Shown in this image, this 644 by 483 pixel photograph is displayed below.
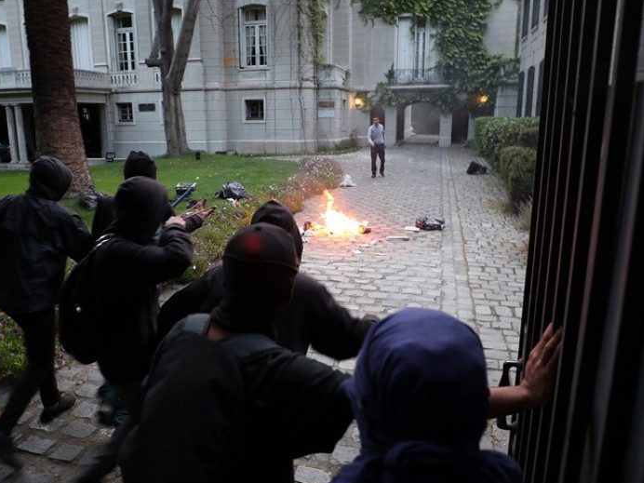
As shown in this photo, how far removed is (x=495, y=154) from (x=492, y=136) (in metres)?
1.36

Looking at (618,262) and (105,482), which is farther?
(105,482)

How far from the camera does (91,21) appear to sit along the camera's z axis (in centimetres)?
2691

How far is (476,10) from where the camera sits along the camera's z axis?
97.7ft

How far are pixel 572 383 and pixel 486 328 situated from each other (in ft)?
15.8

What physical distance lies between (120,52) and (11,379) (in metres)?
26.4

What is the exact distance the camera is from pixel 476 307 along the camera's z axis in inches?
272

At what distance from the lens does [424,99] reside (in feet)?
102

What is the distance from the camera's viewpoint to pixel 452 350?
4.16 feet

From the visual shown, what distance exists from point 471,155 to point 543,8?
6751 millimetres

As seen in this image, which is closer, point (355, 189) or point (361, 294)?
point (361, 294)

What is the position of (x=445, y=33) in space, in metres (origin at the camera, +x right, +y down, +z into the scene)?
(6.37, -10.99, 29.95)

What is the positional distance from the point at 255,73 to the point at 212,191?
15620 millimetres

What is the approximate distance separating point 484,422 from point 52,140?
10.3 metres

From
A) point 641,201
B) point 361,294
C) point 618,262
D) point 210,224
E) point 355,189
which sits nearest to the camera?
point 641,201

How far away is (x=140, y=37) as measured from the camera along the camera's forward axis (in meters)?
26.7

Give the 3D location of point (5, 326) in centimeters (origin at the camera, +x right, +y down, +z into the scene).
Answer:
(-313, 84, 519)

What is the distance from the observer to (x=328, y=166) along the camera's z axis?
1770cm

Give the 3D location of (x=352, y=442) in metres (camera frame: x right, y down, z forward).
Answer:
(0.20, 1.43, 4.11)

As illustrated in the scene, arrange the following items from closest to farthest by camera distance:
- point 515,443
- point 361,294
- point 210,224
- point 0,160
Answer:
1. point 515,443
2. point 361,294
3. point 210,224
4. point 0,160

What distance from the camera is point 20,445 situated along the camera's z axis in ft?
12.5

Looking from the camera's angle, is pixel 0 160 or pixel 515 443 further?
pixel 0 160

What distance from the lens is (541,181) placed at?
9.03 feet
